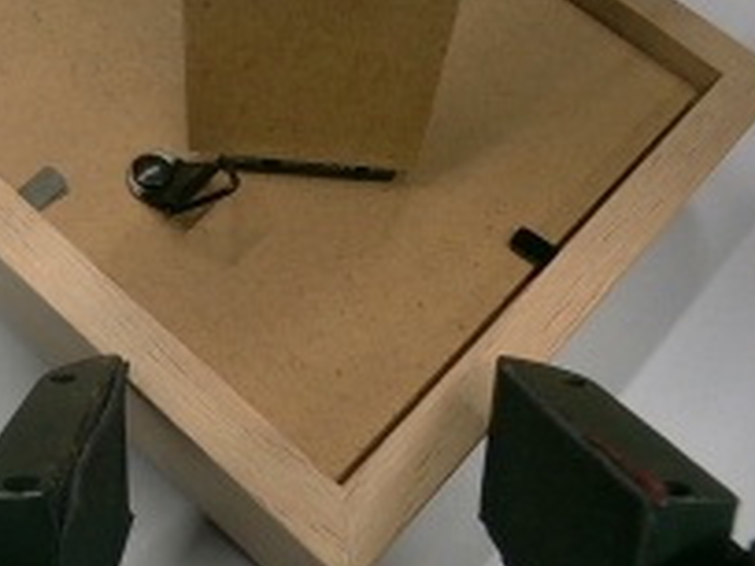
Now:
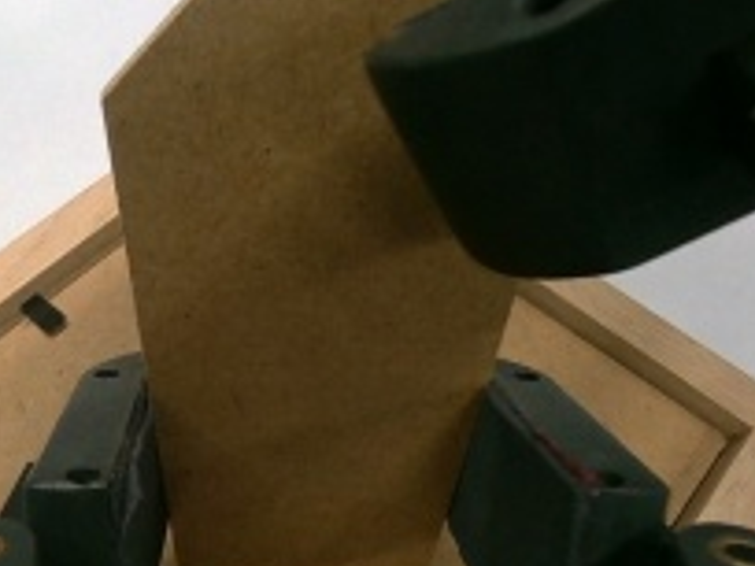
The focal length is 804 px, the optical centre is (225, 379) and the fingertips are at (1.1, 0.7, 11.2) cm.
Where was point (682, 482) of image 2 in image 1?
[653, 121]
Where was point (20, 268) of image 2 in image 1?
out of view
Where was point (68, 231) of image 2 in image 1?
out of view
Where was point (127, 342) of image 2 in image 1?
out of view
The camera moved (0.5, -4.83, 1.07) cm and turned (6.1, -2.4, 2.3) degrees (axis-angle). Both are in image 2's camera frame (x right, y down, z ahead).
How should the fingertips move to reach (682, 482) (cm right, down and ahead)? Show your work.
Same point in image 1: (653, 121)
Lens distortion: small
With the camera's turn undone = (653, 121) rotated by (-6.1, 2.4, -2.3) degrees = (675, 191)
Disparity in y = 191 - 482 = -291 px
Pixels from centre = 191 - 379 = -188 px
Depth = (focal length * move down - pixels from centre * move ahead) / disparity = (804 * (-4.83) - (-188) * 1.07) / (-291) = (-3883.32 - (-201.16)) / (-291) = -3682.16 / (-291) = 12.7 cm
Right of the camera = (x - centre x) * depth / focal length = (682 - 225) * 12.7 / 804 = 7.2 cm
Down from the camera = (y - centre y) * depth / focal length = (482 - 379) * 12.7 / 804 = 1.6 cm
Offset = (right, down, depth) - fingertips = (7.2, 1.6, 12.7) - (1.1, 0.7, 11.2) = (6.1, 0.9, 1.5) cm
Would the fingertips close on that exact spot? no
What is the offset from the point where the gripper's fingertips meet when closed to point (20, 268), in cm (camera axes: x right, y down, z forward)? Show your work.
Same point in image 1: out of view, so can't triangulate
Depth by eye ~ 13.4 cm
Right of the camera = (x - centre x) * depth / focal length = (20 - 225) * 13.4 / 804 = -3.4 cm
Down from the camera = (y - centre y) * depth / focal length = (268 - 379) * 13.4 / 804 = -1.9 cm
Offset = (right, down, depth) - fingertips = (-3.4, -1.9, 13.4) - (1.1, 0.7, 11.2) = (-4.5, -2.6, 2.2) cm
Would the fingertips close on that exact spot? no
